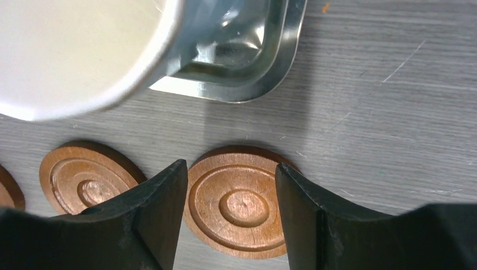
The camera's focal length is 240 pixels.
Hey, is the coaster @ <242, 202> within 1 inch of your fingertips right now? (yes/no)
no
